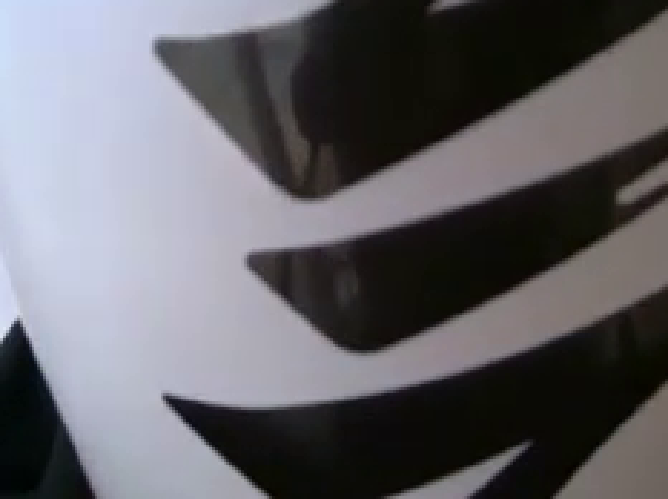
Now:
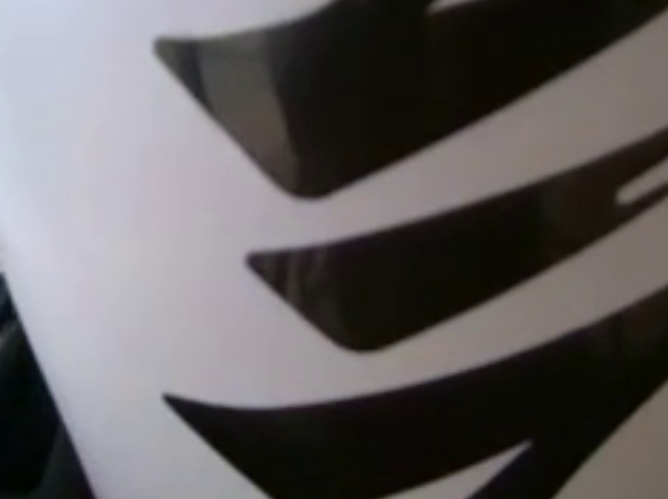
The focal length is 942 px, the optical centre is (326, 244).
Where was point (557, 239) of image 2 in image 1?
on the gripper
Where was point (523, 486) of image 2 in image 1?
on the gripper
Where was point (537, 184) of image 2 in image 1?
on the gripper
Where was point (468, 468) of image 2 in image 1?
on the gripper
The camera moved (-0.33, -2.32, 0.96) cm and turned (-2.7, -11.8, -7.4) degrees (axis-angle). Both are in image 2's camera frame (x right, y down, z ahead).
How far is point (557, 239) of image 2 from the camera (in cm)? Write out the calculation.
Match in image 1: it moves with the camera, so can't triangulate
Estimated depth ≈ 5.5 cm
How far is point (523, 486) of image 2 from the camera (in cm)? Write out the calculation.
Match in image 1: it moves with the camera, so can't triangulate
Estimated depth ≈ 6.3 cm
